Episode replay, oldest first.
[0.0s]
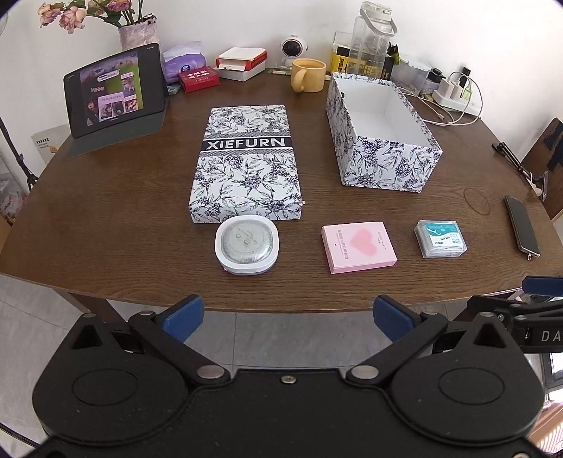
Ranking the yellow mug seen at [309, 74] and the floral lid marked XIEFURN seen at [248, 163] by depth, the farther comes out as the yellow mug.
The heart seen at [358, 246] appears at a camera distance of 0.345 m.
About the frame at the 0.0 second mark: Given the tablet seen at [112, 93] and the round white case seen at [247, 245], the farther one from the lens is the tablet.
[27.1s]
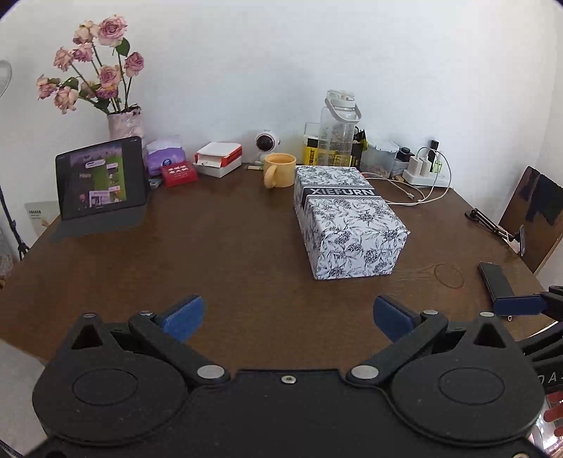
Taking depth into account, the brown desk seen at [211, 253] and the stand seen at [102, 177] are 0.407 m apart.
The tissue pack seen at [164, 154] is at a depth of 0.777 m.
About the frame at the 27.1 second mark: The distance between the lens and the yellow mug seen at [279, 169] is 0.713 m.
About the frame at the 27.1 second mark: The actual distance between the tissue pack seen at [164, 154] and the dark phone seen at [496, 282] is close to 1.004 m.
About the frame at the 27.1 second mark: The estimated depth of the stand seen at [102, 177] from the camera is 0.571 m.
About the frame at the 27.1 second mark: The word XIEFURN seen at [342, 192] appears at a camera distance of 0.516 m.
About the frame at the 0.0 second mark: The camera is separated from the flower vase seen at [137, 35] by 0.499 m.
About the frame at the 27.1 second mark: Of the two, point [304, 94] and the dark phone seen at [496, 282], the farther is point [304, 94].
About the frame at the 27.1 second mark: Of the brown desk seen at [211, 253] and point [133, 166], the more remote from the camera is point [133, 166].
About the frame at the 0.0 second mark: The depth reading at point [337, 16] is 0.604 m.
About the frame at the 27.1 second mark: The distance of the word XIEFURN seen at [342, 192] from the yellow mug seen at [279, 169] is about 0.256 m.
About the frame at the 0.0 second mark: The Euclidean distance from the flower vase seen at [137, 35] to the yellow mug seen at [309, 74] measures 0.519 m.
